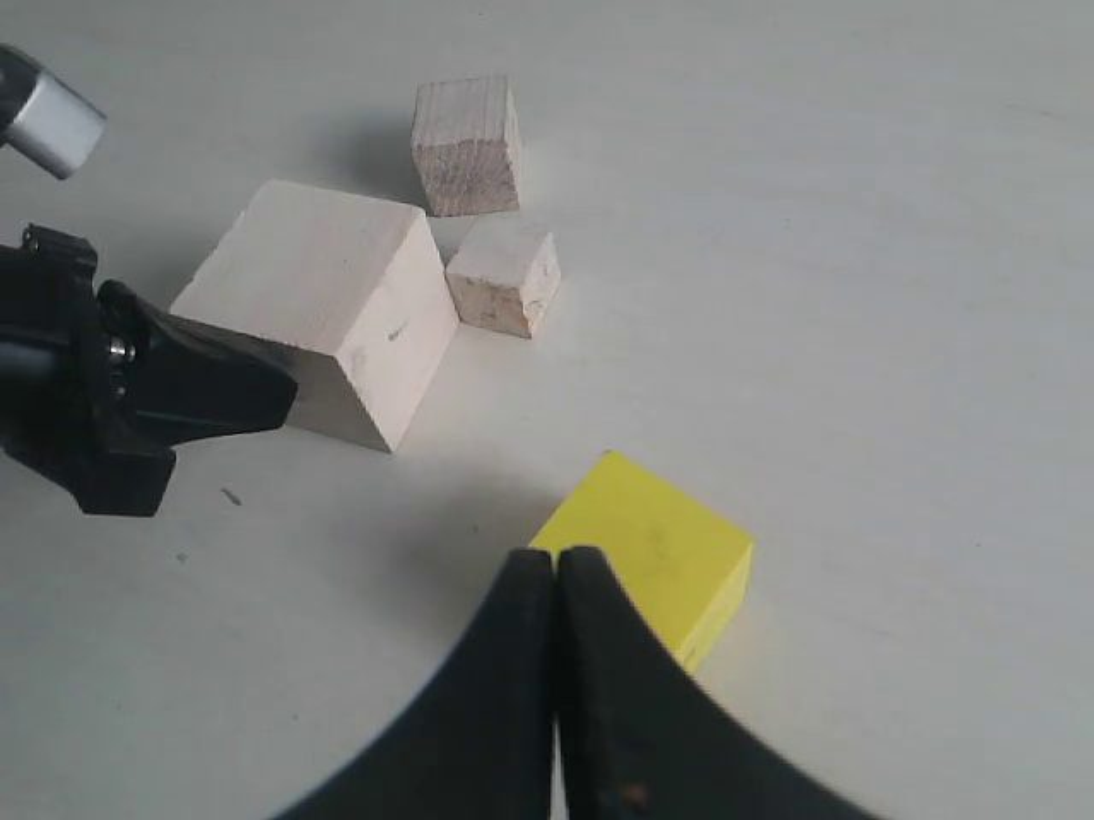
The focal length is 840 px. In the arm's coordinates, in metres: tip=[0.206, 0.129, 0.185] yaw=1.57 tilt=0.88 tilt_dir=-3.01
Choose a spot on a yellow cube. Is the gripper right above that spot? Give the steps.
Yellow cube: pixel (681, 562)
Spot straight below the gripper: (625, 759)
Offset right in the image ~ 0.023 m
Offset up in the image ~ 0.052 m
Image right, in the arm's axes = (cos(yaw), sin(yaw)) = (cos(1.57), sin(1.57)) = (0.001, 1.000)
Image up, in the arm's axes = (-sin(yaw), cos(yaw)) = (-1.000, 0.001)
Move = offset right * image right + offset up * image up = 0.023 * (0.001, 1.000) + 0.052 * (-1.000, 0.001) = (-0.052, 0.023) m
Goal = tip + move = (0.206, 0.129) + (-0.052, 0.023) = (0.154, 0.152) m
Length of the move = sqrt((-0.052)**2 + 0.023**2) = 0.057 m
Lined up (within 0.02 m)? 0.057 >= 0.02, so no
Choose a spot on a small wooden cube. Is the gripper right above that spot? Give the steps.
Small wooden cube: pixel (329, 277)
Spot straight below the gripper: (625, 759)
Offset right in the image ~ -0.110 m
Offset up in the image ~ 0.172 m
Image right, in the arm's axes = (cos(yaw), sin(yaw)) = (cos(1.57), sin(1.57)) = (0.001, 1.000)
Image up, in the arm's axes = (-sin(yaw), cos(yaw)) = (-1.000, 0.001)
Move = offset right * image right + offset up * image up = -0.110 * (0.001, 1.000) + 0.172 * (-1.000, 0.001) = (-0.172, -0.110) m
Goal = tip + move = (0.206, 0.129) + (-0.172, -0.110) = (0.034, 0.019) m
Length of the move = sqrt((-0.172)**2 + (-0.110)**2) = 0.204 m
Lined up (within 0.02 m)? 0.204 >= 0.02, so no
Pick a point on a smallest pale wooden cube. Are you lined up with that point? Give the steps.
Smallest pale wooden cube: pixel (503, 274)
Spot straight below the gripper: (625, 759)
Offset right in the image ~ -0.046 m
Offset up in the image ~ 0.198 m
Image right, in the arm's axes = (cos(yaw), sin(yaw)) = (cos(1.57), sin(1.57)) = (0.001, 1.000)
Image up, in the arm's axes = (-sin(yaw), cos(yaw)) = (-1.000, 0.001)
Move = offset right * image right + offset up * image up = -0.046 * (0.001, 1.000) + 0.198 * (-1.000, 0.001) = (-0.198, -0.046) m
Goal = tip + move = (0.206, 0.129) + (-0.198, -0.046) = (0.008, 0.083) m
Length of the move = sqrt((-0.198)**2 + (-0.046)**2) = 0.203 m
Lined up (within 0.02 m)? 0.203 >= 0.02, so no
